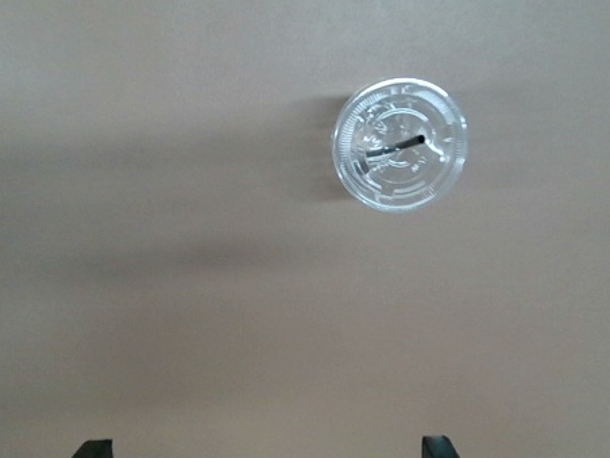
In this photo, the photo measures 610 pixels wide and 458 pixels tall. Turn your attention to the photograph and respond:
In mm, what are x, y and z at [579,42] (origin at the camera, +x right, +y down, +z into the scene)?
(257, -174, 496)

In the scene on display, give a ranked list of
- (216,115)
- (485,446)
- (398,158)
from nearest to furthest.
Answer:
(398,158) → (216,115) → (485,446)

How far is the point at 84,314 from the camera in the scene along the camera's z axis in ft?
1.89

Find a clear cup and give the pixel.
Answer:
(401, 145)

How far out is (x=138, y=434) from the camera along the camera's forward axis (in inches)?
24.57

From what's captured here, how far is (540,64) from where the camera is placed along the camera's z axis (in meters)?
0.50

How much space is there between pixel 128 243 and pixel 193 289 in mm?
84

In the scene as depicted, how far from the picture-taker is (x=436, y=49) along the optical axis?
1.632 ft

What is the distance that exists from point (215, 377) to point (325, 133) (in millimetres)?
306

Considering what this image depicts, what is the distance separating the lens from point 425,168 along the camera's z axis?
0.39 m

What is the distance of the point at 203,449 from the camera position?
24.82 inches

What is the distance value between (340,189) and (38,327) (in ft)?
1.22

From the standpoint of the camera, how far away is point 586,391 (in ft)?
1.99

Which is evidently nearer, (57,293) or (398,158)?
(398,158)

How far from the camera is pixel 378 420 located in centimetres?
61.9

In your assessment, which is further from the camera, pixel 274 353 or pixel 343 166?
pixel 274 353

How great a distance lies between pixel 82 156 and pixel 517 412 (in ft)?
1.87

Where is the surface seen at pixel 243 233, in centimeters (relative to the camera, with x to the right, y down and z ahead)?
(-6.5, 0.5, 55.0)
